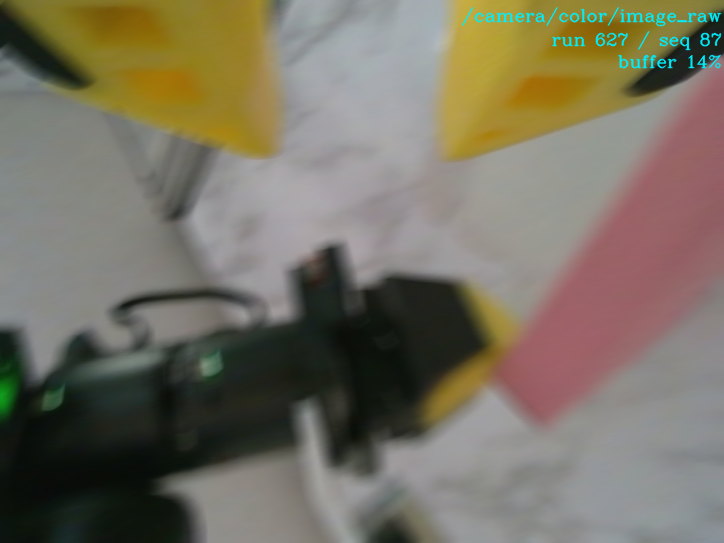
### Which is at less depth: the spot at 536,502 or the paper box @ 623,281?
The paper box @ 623,281

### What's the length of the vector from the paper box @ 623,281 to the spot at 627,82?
9.8cm

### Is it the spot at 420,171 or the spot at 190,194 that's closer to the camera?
The spot at 420,171

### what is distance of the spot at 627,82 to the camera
6.2cm

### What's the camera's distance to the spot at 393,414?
16.5cm

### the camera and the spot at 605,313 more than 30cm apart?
No

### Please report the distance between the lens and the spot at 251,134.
7.8cm

